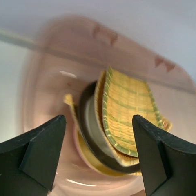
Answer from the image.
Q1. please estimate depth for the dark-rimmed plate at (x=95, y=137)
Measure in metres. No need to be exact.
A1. 0.30 m

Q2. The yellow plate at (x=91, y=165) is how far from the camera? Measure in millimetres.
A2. 339 mm

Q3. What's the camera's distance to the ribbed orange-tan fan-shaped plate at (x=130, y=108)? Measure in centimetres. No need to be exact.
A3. 39 cm

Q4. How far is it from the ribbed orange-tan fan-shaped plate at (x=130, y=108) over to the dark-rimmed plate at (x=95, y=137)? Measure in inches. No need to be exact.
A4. 5 in

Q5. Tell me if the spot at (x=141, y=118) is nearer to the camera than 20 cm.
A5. yes

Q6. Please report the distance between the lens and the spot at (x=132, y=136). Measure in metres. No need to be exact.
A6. 0.34 m

